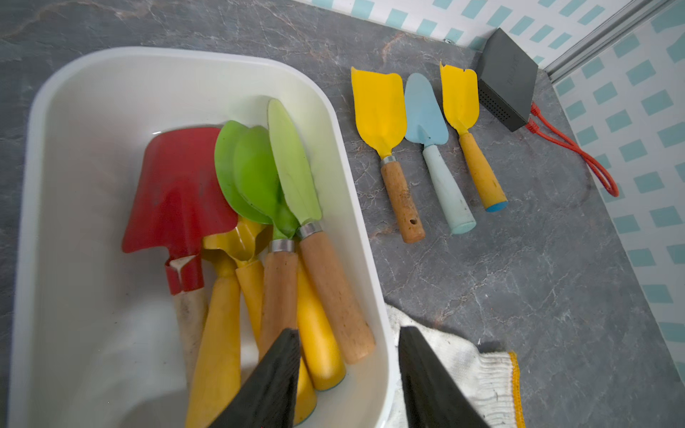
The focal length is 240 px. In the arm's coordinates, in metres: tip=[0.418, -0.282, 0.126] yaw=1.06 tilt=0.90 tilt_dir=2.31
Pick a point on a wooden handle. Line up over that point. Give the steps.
Wooden handle: at (412, 230)
Spot straight below the gripper: (303, 327)
Gap right in the picture ~ 0.098 m
Gap up in the picture ~ 0.073 m
Picture right, in the arm's axes = (cos(yaw), sin(yaw)) = (cos(1.06), sin(1.06)) = (0.489, 0.872)
Picture up, in the arm's axes = (-sin(yaw), cos(yaw)) = (-0.872, 0.489)
Move = gap right * picture right + gap up * picture up = 0.098 * (0.489, 0.872) + 0.073 * (-0.872, 0.489) = (-0.016, 0.121) m
Goal = tip + move = (0.418, -0.282) + (-0.016, 0.121) = (0.402, -0.161) m
Distance to move = sqrt((-0.016)**2 + 0.121**2) = 0.122 m
Lined up before the move (within 0.02 m)? 0.122 >= 0.02, so no
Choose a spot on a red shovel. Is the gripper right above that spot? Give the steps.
Red shovel: at (182, 210)
Spot straight below the gripper: (303, 327)
Gap right in the picture ~ -0.084 m
Gap up in the picture ~ 0.069 m
Picture right, in the arm's axes = (cos(yaw), sin(yaw)) = (cos(1.06), sin(1.06)) = (0.489, 0.872)
Picture up, in the arm's axes = (-sin(yaw), cos(yaw)) = (-0.872, 0.489)
Move = gap right * picture right + gap up * picture up = -0.084 * (0.489, 0.872) + 0.069 * (-0.872, 0.489) = (-0.101, -0.040) m
Goal = tip + move = (0.418, -0.282) + (-0.101, -0.040) = (0.317, -0.322) m
Distance to move = sqrt((-0.101)**2 + (-0.040)**2) = 0.109 m
Lined up (within 0.02 m)? 0.109 >= 0.02, so no
